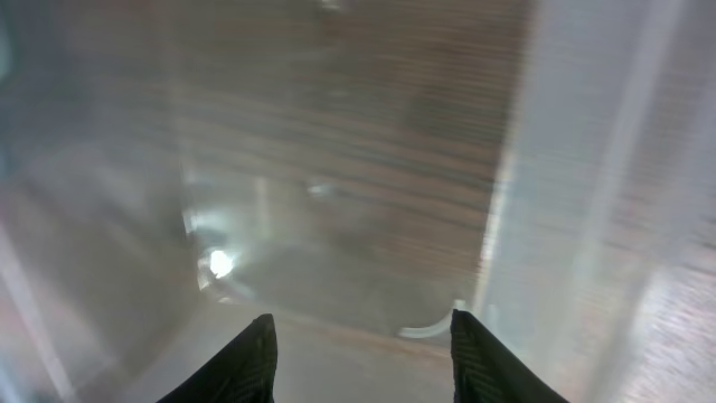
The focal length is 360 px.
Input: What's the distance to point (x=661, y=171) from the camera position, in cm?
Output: About 13.1 centimetres
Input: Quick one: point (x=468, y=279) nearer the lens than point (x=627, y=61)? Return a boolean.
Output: False
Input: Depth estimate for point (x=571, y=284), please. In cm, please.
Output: About 15.8 centimetres
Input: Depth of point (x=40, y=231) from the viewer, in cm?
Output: About 27.4 centimetres
